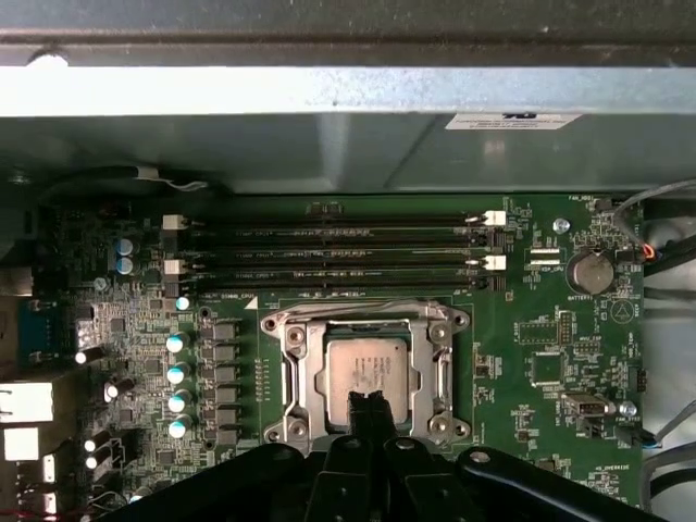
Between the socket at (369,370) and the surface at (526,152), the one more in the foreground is the surface at (526,152).
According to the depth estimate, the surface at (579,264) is 21 cm from the camera.
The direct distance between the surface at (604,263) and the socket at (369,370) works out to 13 cm.
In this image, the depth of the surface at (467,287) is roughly 21 cm.
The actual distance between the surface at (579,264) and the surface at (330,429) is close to 15 cm.
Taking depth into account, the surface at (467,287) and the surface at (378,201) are 6 cm apart.
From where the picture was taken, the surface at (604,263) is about 21 cm away.
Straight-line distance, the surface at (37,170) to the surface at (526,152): 17 cm.
